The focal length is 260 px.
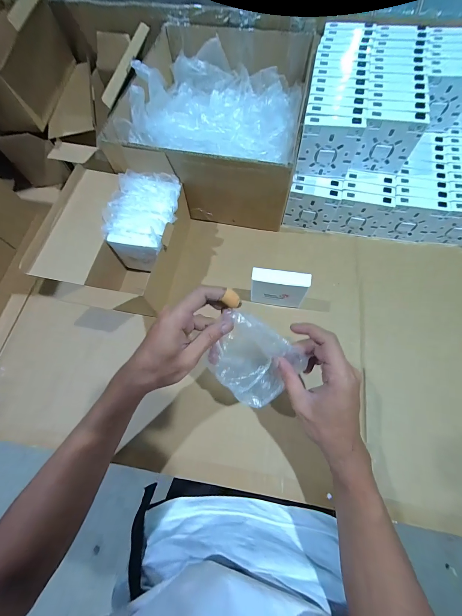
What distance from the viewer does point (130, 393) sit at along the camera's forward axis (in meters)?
0.274

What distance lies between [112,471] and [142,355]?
40.06 inches

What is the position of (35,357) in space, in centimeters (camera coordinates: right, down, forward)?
(-32.6, 8.2, 43.1)

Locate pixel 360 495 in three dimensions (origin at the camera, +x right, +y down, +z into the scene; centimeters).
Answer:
(13.0, 18.8, 25.9)

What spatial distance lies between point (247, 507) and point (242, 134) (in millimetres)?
634

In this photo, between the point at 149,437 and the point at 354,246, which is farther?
the point at 354,246

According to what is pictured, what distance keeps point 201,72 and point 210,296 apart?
1.765 feet

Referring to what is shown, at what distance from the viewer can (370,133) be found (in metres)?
0.395

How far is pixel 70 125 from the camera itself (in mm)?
517

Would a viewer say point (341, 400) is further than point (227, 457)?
No

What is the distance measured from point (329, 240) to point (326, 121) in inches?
7.64

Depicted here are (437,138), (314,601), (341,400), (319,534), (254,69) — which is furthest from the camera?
(254,69)

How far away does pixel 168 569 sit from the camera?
0.336 m

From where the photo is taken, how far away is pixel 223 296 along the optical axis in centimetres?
28.0

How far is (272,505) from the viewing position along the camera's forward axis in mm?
398

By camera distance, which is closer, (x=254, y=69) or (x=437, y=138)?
(x=437, y=138)

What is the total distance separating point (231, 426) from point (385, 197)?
445 mm

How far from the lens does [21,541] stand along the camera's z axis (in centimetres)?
25.6

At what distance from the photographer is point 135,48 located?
1.471 ft

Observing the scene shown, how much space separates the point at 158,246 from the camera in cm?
39.8

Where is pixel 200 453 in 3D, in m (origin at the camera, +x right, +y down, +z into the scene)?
(-0.045, 0.215, 0.384)

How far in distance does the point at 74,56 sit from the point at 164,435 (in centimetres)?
79.6

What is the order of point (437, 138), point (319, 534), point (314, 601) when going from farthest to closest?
point (437, 138), point (319, 534), point (314, 601)
